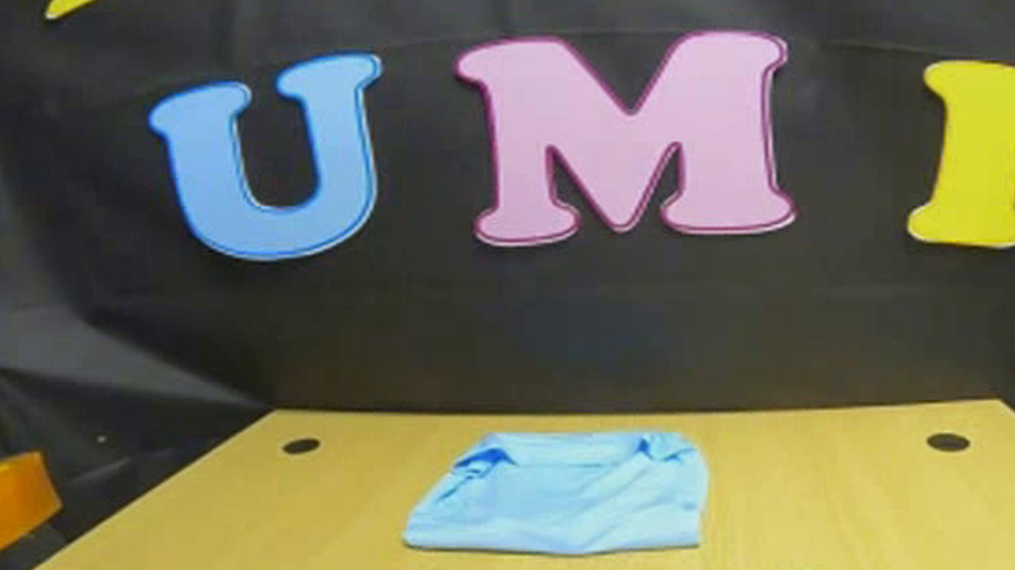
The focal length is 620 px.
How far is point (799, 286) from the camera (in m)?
0.747
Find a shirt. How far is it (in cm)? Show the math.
Position in the image: (561, 494)
Endpoints: (424, 495), (705, 491)
Span in the image = √((705 - 424)² + (495 - 491)²) = 281 px
Real span ≈ 32.3 cm
Depth = focal length · real span / span in the image = 620 · 32.3 / 281 = 71.3 cm
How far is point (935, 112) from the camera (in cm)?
59.7
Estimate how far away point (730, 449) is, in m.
0.754
